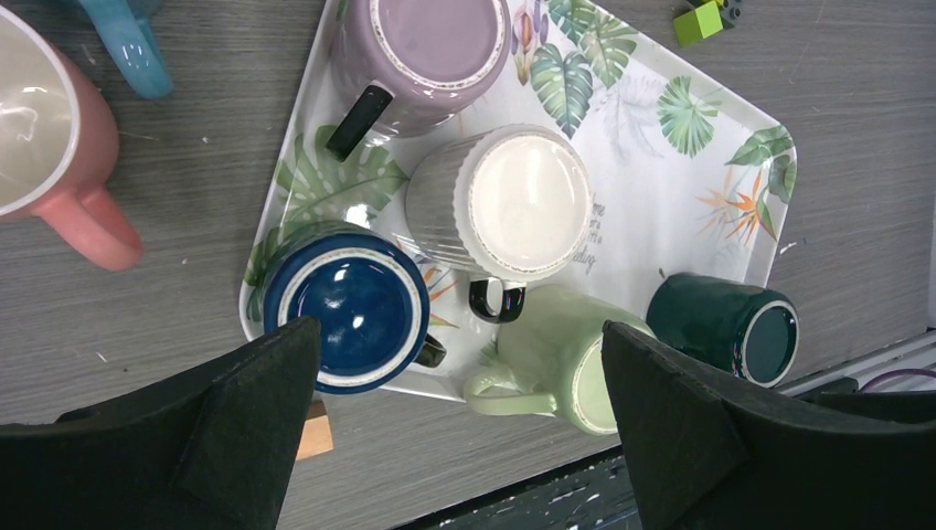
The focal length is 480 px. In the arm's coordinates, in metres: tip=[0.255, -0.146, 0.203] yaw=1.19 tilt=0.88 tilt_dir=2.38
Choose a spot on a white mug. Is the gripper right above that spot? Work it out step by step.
White mug: pixel (498, 193)
Going straight down, the gripper lands at: (382, 290)
Gap right in the picture ~ 0.056 m
Gap up in the picture ~ 0.048 m
Picture right, in the arm's axes = (cos(yaw), sin(yaw)) = (cos(1.19), sin(1.19)) = (0.372, 0.928)
Picture up, in the arm's axes = (-sin(yaw), cos(yaw)) = (-0.928, 0.372)
Move = gap right * picture right + gap up * picture up = 0.056 * (0.372, 0.928) + 0.048 * (-0.928, 0.372) = (-0.024, 0.070) m
Target = tip + move = (0.255, -0.146) + (-0.024, 0.070) = (0.231, -0.076) m
Distance to move = sqrt((-0.024)**2 + 0.070**2) = 0.074 m
Lined up (within 0.02 m)? 0.074 >= 0.02, so no
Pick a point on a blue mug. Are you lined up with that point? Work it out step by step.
Blue mug: pixel (342, 278)
Going straight down, the gripper lands at: (382, 290)
Gap right in the picture ~ -0.020 m
Gap up in the picture ~ 0.006 m
Picture right, in the arm's axes = (cos(yaw), sin(yaw)) = (cos(1.19), sin(1.19)) = (0.372, 0.928)
Picture up, in the arm's axes = (-sin(yaw), cos(yaw)) = (-0.928, 0.372)
Move = gap right * picture right + gap up * picture up = -0.020 * (0.372, 0.928) + 0.006 * (-0.928, 0.372) = (-0.013, -0.016) m
Target = tip + move = (0.255, -0.146) + (-0.013, -0.016) = (0.242, -0.162) m
Distance to move = sqrt((-0.013)**2 + (-0.016)**2) = 0.021 m
Lined up (within 0.02 m)? 0.021 >= 0.02, so no
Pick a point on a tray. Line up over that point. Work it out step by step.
Tray: pixel (687, 155)
Going straight down, the gripper lands at: (382, 290)
Gap right in the picture ~ 0.292 m
Gap up in the picture ~ 0.096 m
Picture right, in the arm's axes = (cos(yaw), sin(yaw)) = (cos(1.19), sin(1.19)) = (0.372, 0.928)
Picture up, in the arm's axes = (-sin(yaw), cos(yaw)) = (-0.928, 0.372)
Move = gap right * picture right + gap up * picture up = 0.292 * (0.372, 0.928) + 0.096 * (-0.928, 0.372) = (0.020, 0.307) m
Target = tip + move = (0.255, -0.146) + (0.020, 0.307) = (0.275, 0.161) m
Distance to move = sqrt(0.020**2 + 0.307**2) = 0.308 m
Lined up already (within 0.02 m)? 0.308 >= 0.02, so no
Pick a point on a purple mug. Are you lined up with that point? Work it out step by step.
Purple mug: pixel (421, 49)
Going straight down, the gripper lands at: (382, 290)
Gap right in the picture ~ 0.019 m
Gap up in the picture ~ 0.117 m
Picture right, in the arm's axes = (cos(yaw), sin(yaw)) = (cos(1.19), sin(1.19)) = (0.372, 0.928)
Picture up, in the arm's axes = (-sin(yaw), cos(yaw)) = (-0.928, 0.372)
Move = gap right * picture right + gap up * picture up = 0.019 * (0.372, 0.928) + 0.117 * (-0.928, 0.372) = (-0.102, 0.061) m
Target = tip + move = (0.255, -0.146) + (-0.102, 0.061) = (0.153, -0.085) m
Distance to move = sqrt((-0.102)**2 + 0.061**2) = 0.119 m
Lined up (within 0.02 m)? 0.119 >= 0.02, so no
